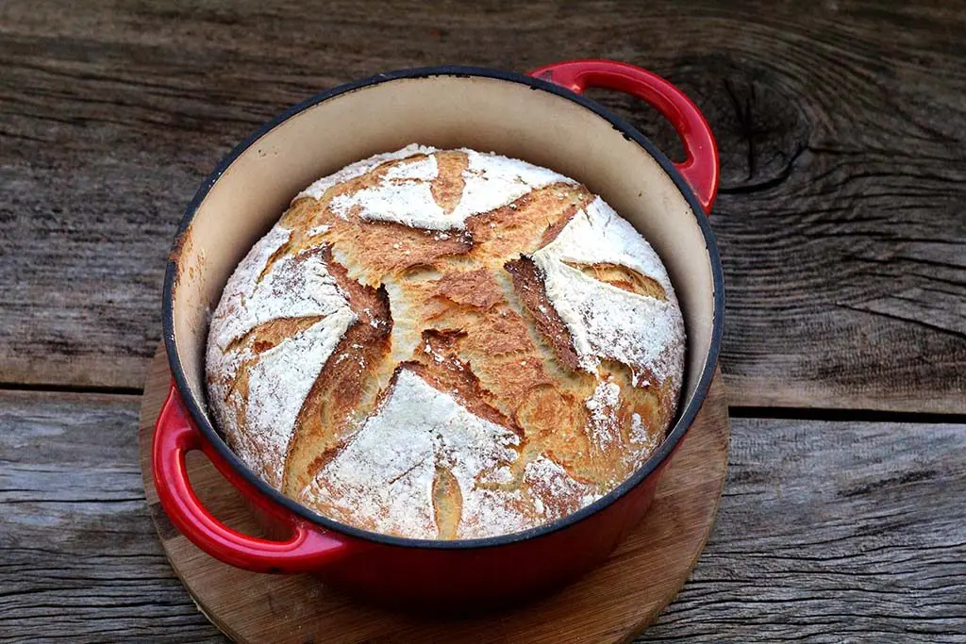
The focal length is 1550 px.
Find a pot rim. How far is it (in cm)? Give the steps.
Pixel: (447, 544)
Edge pixels: (165, 331), (722, 305)
Size in the image = sqrt((722 - 165)^2 + (331 - 305)^2) = 558 px
Real size ≈ 23.5 cm
Depth = focal length * real size / size in the image = 1550 * 23.5 / 558 = 65.3 cm
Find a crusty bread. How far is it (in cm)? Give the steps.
Pixel: (446, 347)
Edge pixels: (207, 355), (682, 338)
Size in the image = sqrt((682 - 207)^2 + (355 - 338)^2) = 475 px
Real size ≈ 21.3 cm
Depth = focal length * real size / size in the image = 1550 * 21.3 / 475 = 69.5 cm
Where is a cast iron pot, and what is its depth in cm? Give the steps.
Pixel: (439, 122)
Edge pixels: (223, 558), (636, 68)
Size in the image = sqrt((636 - 223)^2 + (558 - 68)^2) = 641 px
Real size ≈ 30.1 cm
Depth = focal length * real size / size in the image = 1550 * 30.1 / 641 = 72.8 cm
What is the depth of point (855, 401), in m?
0.825
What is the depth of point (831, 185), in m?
0.882
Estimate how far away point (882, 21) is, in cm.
92.1
